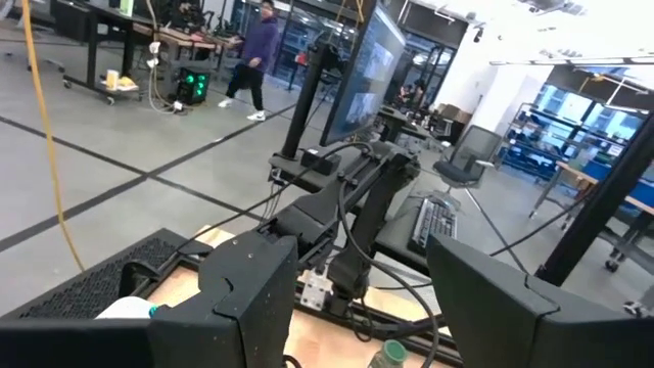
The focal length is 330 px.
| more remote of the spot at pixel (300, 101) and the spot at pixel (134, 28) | The spot at pixel (134, 28). |
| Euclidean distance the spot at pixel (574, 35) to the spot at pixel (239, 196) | 14.0ft. |
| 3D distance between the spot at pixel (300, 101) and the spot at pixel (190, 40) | 12.4ft. |
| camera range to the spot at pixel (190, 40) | 13.5ft. |
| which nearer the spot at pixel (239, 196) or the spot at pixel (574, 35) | The spot at pixel (239, 196). |
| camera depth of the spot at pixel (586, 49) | 12.6ft. |
